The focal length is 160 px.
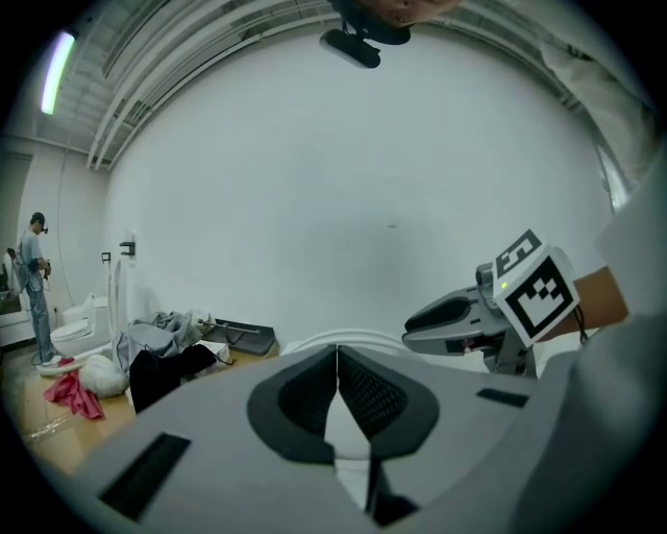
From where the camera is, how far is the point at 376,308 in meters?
0.46

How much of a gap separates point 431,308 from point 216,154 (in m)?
0.95

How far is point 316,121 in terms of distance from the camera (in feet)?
1.52

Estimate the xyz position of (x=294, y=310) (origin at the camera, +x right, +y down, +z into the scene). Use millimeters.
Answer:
(-132, 146, 502)

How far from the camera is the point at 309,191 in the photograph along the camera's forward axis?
0.48 m

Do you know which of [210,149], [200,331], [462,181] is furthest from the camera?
[210,149]

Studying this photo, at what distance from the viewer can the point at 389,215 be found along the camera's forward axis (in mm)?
445

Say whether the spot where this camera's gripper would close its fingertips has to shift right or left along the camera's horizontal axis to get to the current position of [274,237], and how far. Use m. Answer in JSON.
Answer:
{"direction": "left", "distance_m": 0.207}

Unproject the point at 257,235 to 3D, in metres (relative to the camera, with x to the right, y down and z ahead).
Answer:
(-0.266, -0.109, 0.512)

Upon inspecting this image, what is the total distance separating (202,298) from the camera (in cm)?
56.9

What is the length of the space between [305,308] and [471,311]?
0.44 meters

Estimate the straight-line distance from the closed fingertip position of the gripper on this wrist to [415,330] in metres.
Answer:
0.12

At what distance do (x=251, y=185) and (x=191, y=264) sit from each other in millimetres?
459

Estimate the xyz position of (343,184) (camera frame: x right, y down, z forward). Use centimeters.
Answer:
(2.9, -25.9, 46.1)

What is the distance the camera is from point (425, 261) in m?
0.43

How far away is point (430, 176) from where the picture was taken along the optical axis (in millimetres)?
420

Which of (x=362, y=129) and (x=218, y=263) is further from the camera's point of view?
(x=218, y=263)

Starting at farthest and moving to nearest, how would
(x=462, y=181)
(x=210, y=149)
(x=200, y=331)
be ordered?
(x=210, y=149), (x=200, y=331), (x=462, y=181)

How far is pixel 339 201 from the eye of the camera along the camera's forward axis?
46.6 centimetres

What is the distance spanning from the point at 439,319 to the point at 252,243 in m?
0.56

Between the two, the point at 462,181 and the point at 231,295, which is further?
the point at 231,295

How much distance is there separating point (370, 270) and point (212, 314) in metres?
0.67

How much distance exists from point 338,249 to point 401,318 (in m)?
0.29

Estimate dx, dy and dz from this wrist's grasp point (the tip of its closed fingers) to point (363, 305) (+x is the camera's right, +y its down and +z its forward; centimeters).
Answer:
(8.0, 6.5, 35.7)

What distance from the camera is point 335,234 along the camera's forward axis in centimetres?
47.1

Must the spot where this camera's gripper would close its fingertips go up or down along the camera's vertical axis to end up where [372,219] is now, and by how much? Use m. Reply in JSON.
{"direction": "up", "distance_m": 0.194}
